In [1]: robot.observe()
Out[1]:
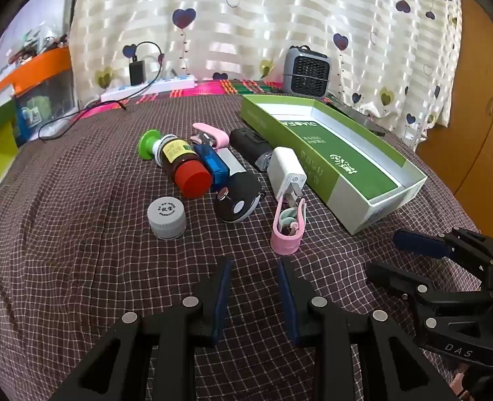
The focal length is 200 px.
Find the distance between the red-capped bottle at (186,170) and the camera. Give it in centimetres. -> Roughly 15 centimetres
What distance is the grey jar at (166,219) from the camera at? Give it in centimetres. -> Roughly 13 centimetres
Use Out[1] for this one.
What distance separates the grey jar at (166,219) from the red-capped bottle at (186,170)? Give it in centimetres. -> Roughly 4 centimetres
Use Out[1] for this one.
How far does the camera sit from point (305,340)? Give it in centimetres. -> Roughly 6 centimetres
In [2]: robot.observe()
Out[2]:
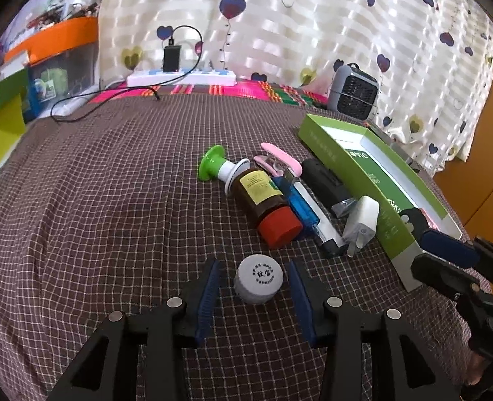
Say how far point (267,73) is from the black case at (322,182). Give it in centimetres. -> Roughly 47 centimetres
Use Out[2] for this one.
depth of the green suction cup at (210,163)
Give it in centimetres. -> Roughly 16 centimetres
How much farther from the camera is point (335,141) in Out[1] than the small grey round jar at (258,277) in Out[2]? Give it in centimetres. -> 17 centimetres
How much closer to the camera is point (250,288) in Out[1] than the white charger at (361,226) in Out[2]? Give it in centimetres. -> 2 centimetres
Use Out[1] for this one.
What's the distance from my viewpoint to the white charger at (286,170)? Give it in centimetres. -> Roughly 16 centimetres
